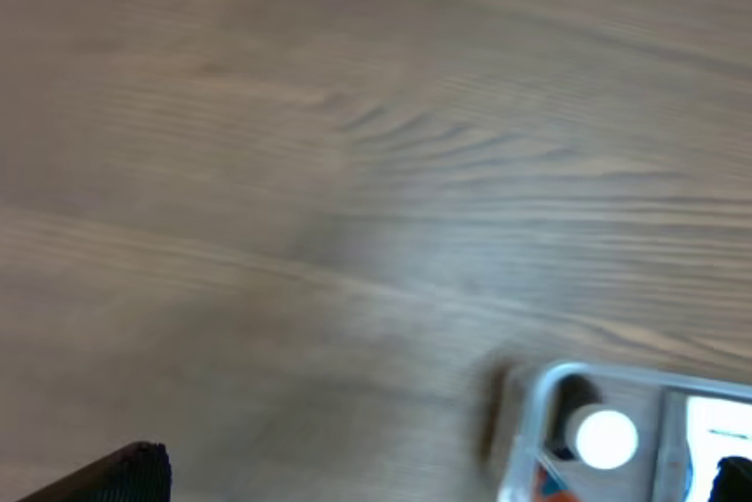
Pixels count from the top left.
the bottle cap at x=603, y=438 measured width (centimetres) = 3.6
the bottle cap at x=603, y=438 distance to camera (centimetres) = 28.4
